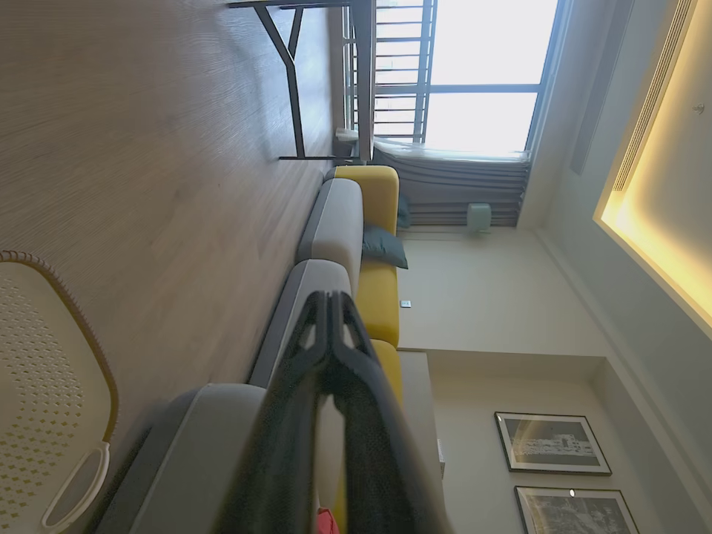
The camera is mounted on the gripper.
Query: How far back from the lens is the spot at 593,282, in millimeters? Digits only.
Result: 2934
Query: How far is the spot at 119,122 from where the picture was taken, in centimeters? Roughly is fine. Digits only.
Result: 68
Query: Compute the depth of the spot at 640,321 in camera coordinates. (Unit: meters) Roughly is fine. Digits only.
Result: 2.42
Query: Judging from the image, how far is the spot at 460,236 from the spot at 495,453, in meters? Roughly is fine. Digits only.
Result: 2.09
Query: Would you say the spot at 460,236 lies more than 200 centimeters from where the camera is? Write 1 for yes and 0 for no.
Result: 1
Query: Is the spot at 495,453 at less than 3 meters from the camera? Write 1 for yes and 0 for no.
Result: 1
